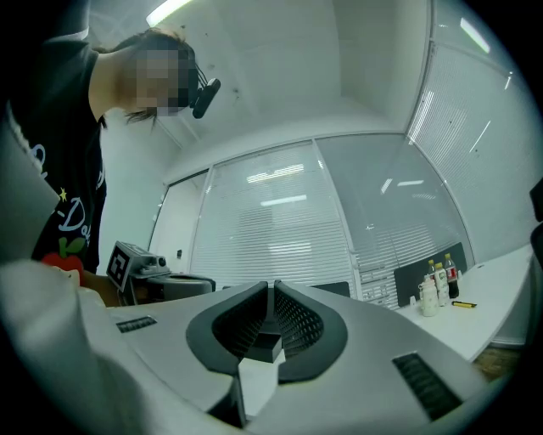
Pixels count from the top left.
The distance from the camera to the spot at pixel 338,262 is 71cm.
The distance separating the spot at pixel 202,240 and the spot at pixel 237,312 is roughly 115cm.
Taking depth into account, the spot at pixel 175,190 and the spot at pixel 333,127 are 231cm apart.
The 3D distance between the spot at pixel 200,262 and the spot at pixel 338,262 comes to 103cm.
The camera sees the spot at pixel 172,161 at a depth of 195cm.
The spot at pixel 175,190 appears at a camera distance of 165cm.
